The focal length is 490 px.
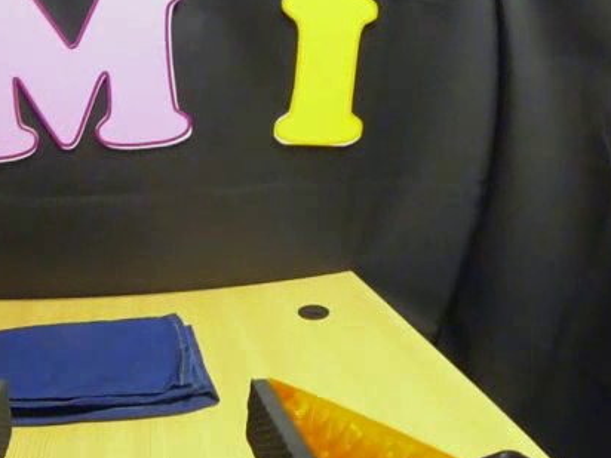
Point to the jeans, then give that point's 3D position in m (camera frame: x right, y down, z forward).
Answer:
[89, 368], at (-0.273, 0.221, 0.576)

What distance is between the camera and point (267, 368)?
0.69 meters

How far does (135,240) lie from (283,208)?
10.90 inches

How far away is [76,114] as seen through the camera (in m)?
0.64

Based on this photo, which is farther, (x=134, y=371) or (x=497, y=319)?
(x=497, y=319)

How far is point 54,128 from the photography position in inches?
24.95

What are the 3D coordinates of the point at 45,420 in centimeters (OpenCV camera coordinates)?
(-29.6, 28.5, 49.6)

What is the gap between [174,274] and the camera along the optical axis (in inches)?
34.16

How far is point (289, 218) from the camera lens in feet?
2.95

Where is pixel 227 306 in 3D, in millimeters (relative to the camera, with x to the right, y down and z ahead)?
(-136, 159, 862)

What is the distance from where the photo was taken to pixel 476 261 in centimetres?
99.8

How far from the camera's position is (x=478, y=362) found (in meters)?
0.99

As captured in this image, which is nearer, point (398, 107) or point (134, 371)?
point (134, 371)

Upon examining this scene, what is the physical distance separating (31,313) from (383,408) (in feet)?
2.02

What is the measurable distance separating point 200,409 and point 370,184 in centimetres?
56.2

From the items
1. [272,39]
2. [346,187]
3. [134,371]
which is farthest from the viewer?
[346,187]

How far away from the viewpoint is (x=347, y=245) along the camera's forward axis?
3.231ft

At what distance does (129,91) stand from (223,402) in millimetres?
534
